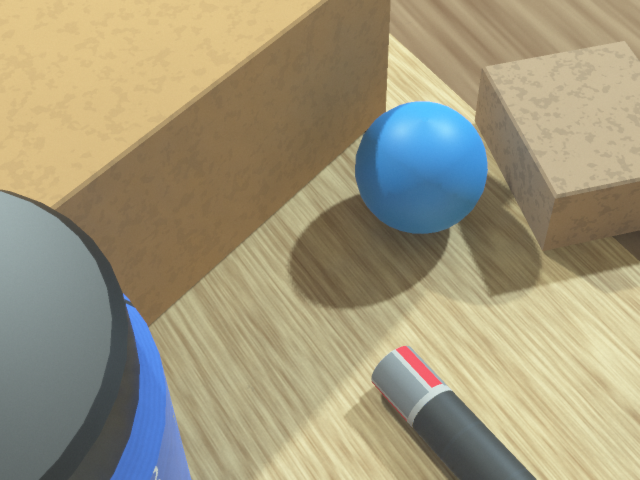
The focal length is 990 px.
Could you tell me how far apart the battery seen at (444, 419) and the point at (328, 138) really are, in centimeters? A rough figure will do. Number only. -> 11
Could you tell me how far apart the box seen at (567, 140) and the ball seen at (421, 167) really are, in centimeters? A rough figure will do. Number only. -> 5
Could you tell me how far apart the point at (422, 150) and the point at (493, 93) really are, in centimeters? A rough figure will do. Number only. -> 5
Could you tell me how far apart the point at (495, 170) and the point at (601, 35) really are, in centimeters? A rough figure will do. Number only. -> 9
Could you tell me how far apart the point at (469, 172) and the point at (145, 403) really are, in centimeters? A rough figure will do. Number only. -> 15
